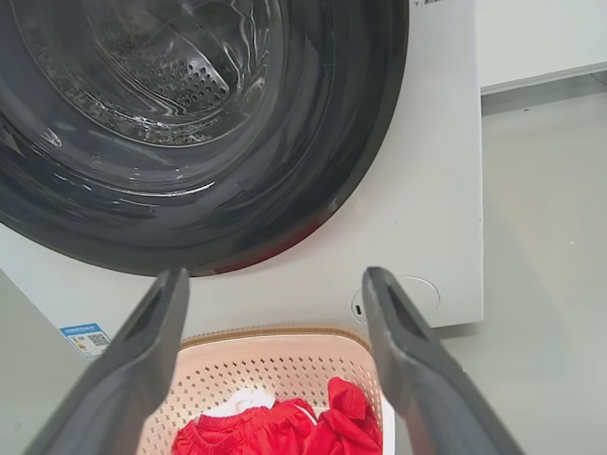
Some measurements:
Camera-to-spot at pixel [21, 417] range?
The depth is 71.3 centimeters.
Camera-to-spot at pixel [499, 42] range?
The depth is 96.0 centimeters.
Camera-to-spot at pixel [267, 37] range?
The depth is 39.2 centimeters.
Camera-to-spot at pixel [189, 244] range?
The depth is 46.8 centimeters.
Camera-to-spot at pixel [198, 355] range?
The depth is 52.3 centimeters.
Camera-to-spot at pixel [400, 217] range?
The depth is 48.6 centimeters.
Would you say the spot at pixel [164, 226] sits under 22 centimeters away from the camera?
no
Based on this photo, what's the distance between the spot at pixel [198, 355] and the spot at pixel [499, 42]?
It comes to 87.8 centimeters.
